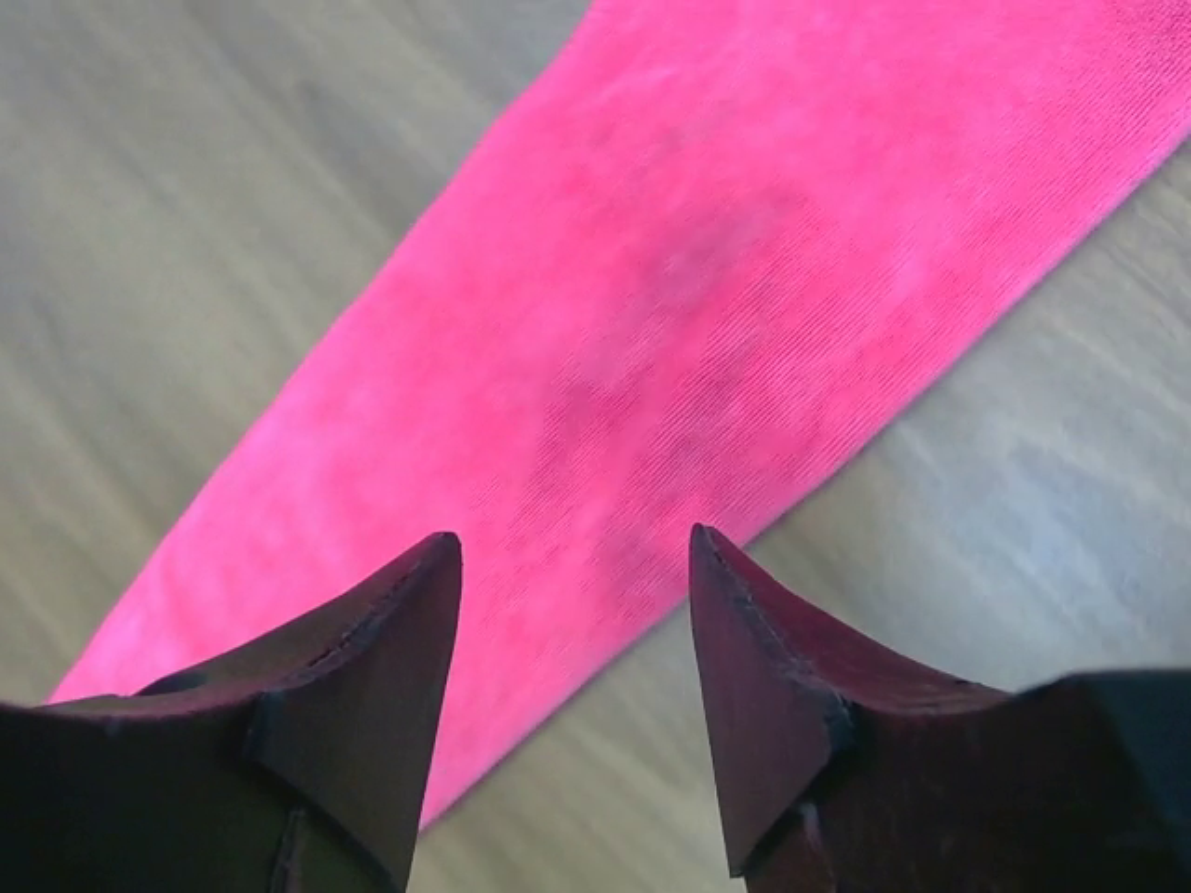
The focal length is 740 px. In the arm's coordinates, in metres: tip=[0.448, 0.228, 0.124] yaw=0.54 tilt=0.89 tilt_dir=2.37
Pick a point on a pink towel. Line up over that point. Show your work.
Pink towel: pixel (750, 213)
Spot straight below the gripper: (660, 508)
Error right in the image ≈ 0.028 m
Error up in the image ≈ 0.084 m
Image right, in the arm's axes = (cos(yaw), sin(yaw)) = (cos(0.54), sin(0.54)) = (0.858, 0.514)
Image up, in the arm's axes = (-sin(yaw), cos(yaw)) = (-0.514, 0.858)
Move = error right * image right + error up * image up = 0.028 * (0.858, 0.514) + 0.084 * (-0.514, 0.858) = (-0.019, 0.086) m
Goal = tip + move = (0.448, 0.228) + (-0.019, 0.086) = (0.429, 0.314) m
Length of the move = sqrt((-0.019)^2 + 0.086^2) = 0.088 m
Lined up to begin with (within 0.02 m)? 0.088 >= 0.02, so no
